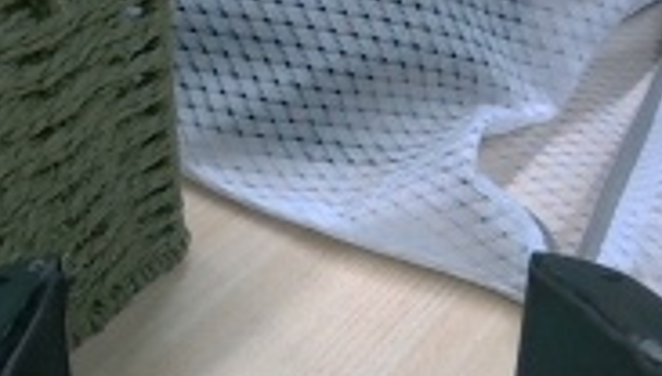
The depth gap between point (37, 63) and the farther point (132, 124) is 0.04m.
Point (403, 280) lies at a distance from point (660, 366) of about 0.17m.
Seen from the camera, point (403, 280) lies at a depth of 0.25m.
Along the camera's viewing axis, point (493, 265) is 0.24m out.
